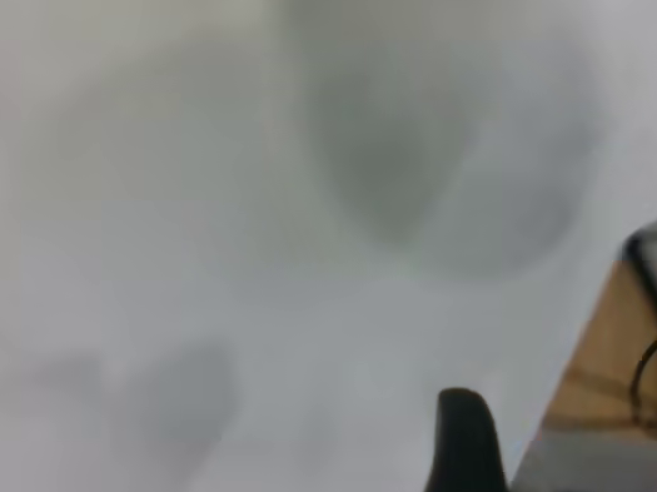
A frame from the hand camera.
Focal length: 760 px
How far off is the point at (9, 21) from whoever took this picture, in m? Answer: 0.186m
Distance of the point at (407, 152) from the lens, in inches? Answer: 11.3in
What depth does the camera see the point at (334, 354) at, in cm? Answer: 25.8cm
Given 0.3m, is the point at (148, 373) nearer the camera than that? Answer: yes
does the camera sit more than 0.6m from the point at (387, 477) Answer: no
